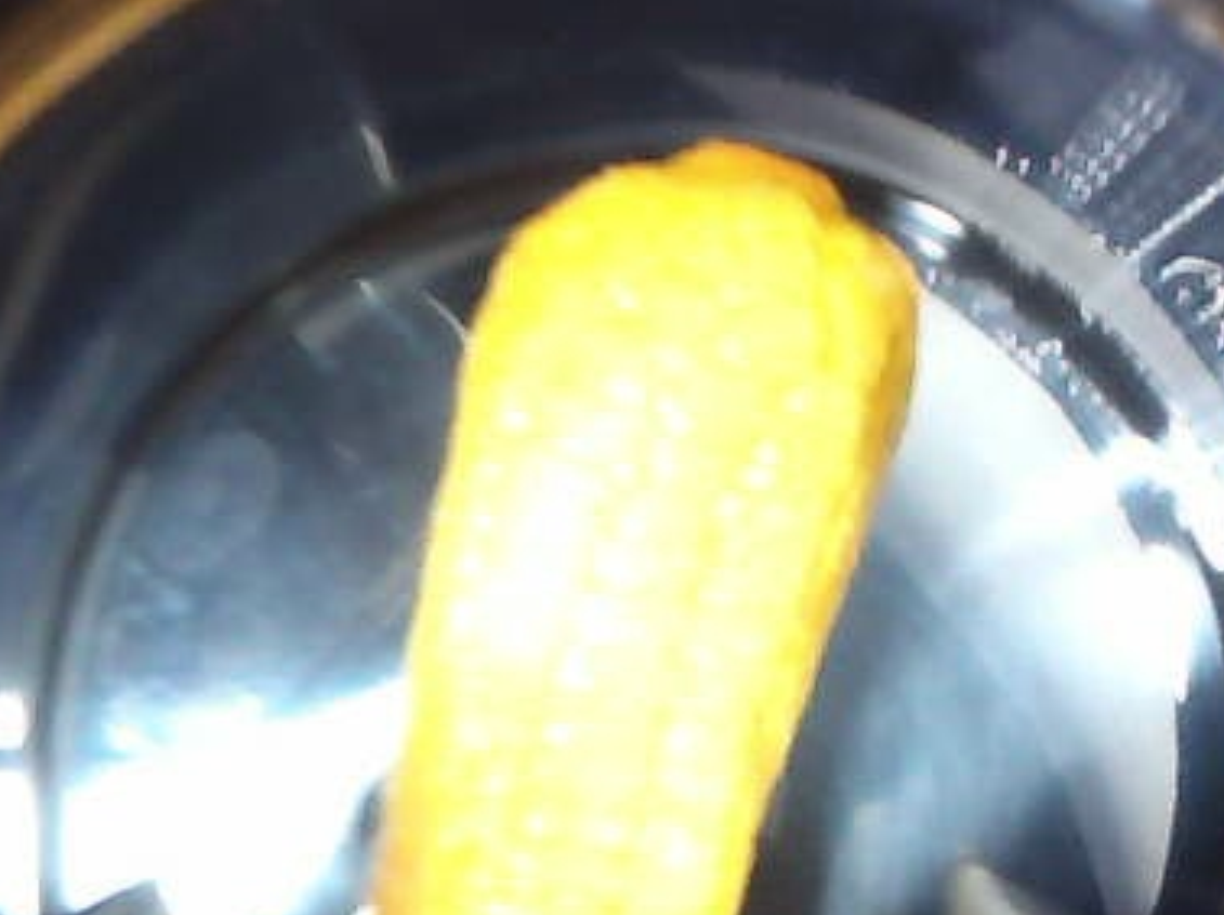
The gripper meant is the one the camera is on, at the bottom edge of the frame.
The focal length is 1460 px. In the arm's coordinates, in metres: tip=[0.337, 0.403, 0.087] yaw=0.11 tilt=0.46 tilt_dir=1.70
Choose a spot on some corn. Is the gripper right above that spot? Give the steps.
Corn: at (624, 721)
Going straight down, the gripper lands at: (567, 897)
Error right in the image ≈ 0.004 m
Error up in the image ≈ 0.016 m
Image right, in the arm's axes = (cos(yaw), sin(yaw)) = (cos(0.11), sin(0.11)) = (0.994, 0.110)
Image up, in the arm's axes = (-sin(yaw), cos(yaw)) = (-0.110, 0.994)
Move = error right × image right + error up × image up = 0.004 × (0.994, 0.110) + 0.016 × (-0.110, 0.994) = (0.002, 0.016) m
Target = tip + move = (0.337, 0.403) + (0.002, 0.016) = (0.339, 0.419) m
Length of the move = √(0.002² + 0.016²) = 0.016 m
Lined up (within 0.02 m)? 0.016 < 0.02, so yes
